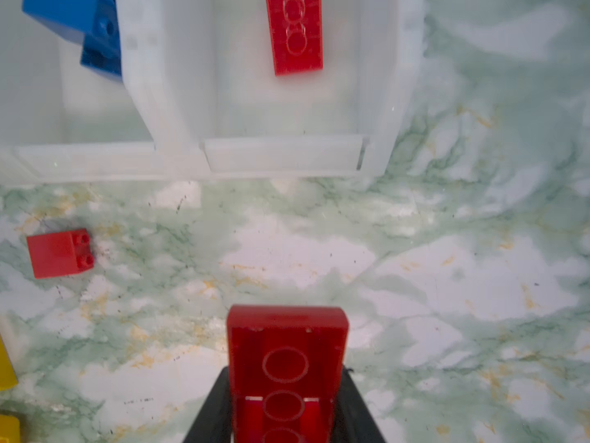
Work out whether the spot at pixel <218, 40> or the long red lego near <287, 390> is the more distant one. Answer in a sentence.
Looking at the spot at pixel <218, 40> and the long red lego near <287, 390>, the one further back is the spot at pixel <218, 40>.
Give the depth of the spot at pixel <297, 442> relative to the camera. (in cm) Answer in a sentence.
The distance from the camera to the spot at pixel <297, 442> is 8.6 cm.
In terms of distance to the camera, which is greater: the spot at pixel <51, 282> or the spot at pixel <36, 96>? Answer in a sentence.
Between the spot at pixel <36, 96> and the spot at pixel <51, 282>, the one that lies farther from the camera is the spot at pixel <51, 282>.
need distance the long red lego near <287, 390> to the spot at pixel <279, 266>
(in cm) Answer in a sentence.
The straight-line distance between the long red lego near <287, 390> and the spot at pixel <279, 266> is 12.9 cm.
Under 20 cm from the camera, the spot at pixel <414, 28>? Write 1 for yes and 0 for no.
1
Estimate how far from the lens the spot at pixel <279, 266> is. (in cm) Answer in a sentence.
Measured from the camera, the spot at pixel <279, 266> is 20.7 cm away.
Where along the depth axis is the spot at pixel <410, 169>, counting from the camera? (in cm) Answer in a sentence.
The distance between the lens and the spot at pixel <410, 169> is 19.8 cm.
